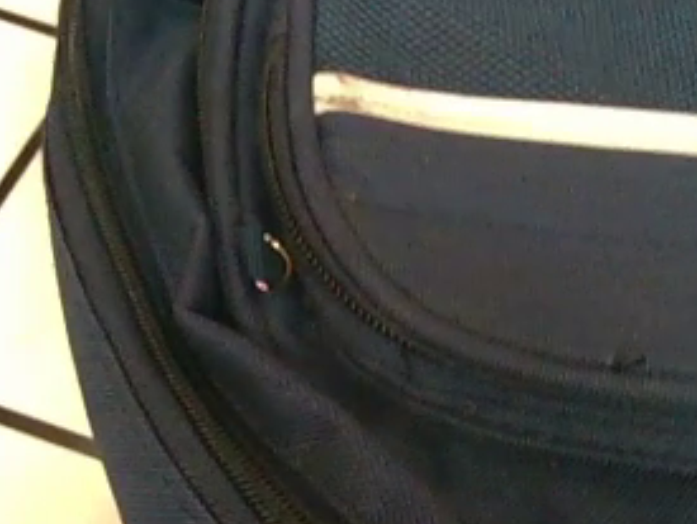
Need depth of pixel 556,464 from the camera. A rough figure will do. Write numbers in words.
fifteen centimetres
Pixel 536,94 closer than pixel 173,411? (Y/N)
N
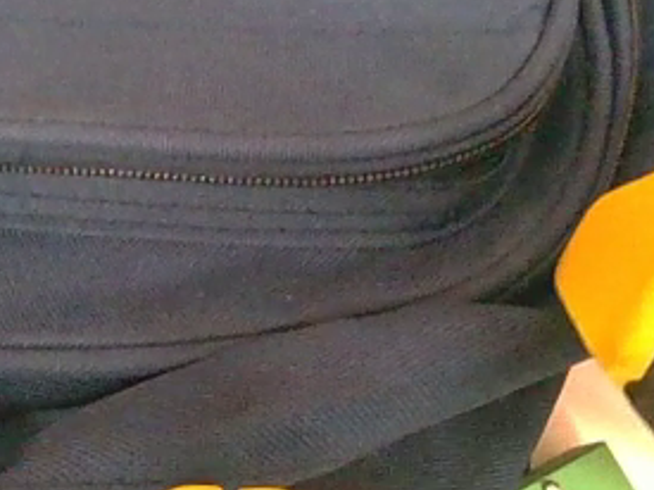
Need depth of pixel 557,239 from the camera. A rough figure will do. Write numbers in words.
nineteen centimetres
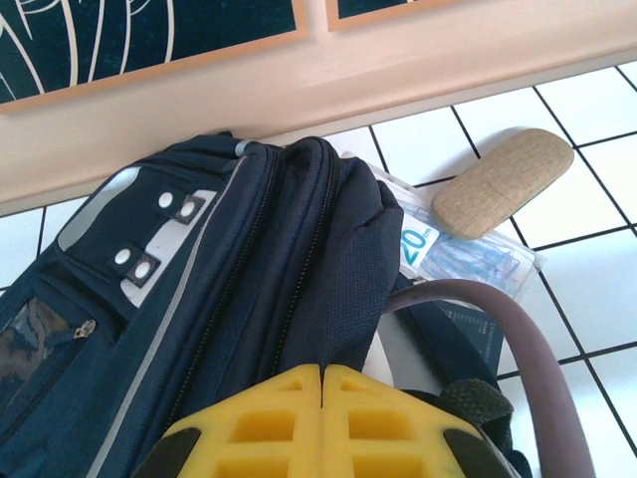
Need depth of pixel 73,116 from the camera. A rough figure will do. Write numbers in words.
forty-one centimetres
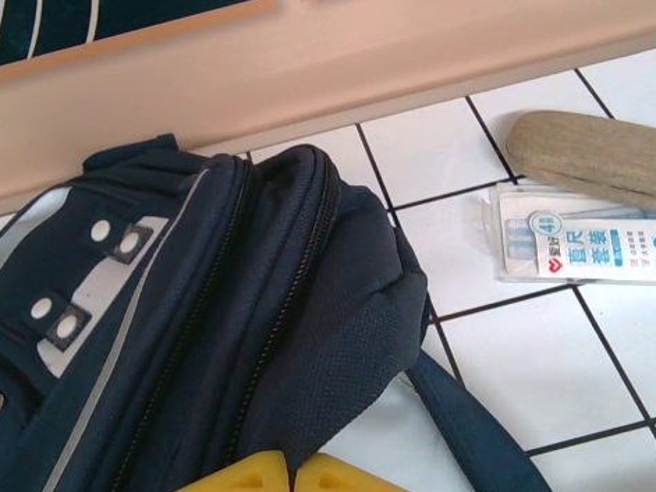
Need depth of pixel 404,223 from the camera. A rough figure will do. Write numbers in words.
forty-four centimetres
